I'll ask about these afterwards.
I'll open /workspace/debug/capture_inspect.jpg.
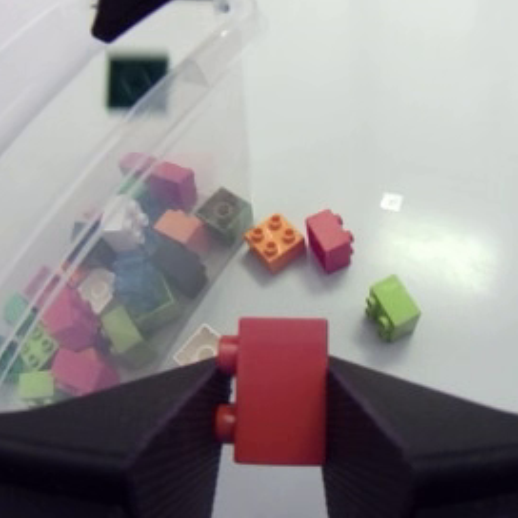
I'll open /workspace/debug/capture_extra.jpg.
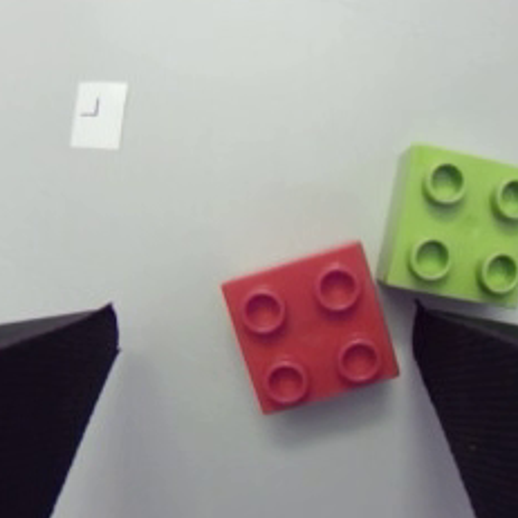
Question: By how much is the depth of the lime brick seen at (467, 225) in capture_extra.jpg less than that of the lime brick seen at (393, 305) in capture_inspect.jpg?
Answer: 151 millimeters

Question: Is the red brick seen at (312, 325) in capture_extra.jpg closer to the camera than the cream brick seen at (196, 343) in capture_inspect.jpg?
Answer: Yes

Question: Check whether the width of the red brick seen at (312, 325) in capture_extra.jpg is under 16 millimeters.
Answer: No

